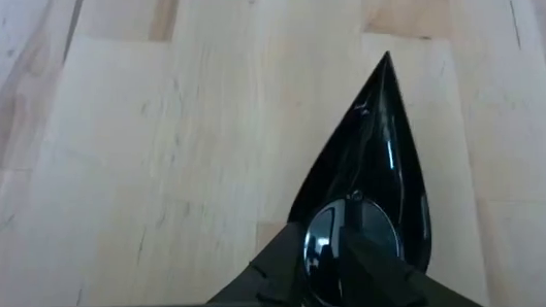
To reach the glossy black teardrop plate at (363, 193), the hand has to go right.
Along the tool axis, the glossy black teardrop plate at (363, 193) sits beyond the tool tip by 8mm.
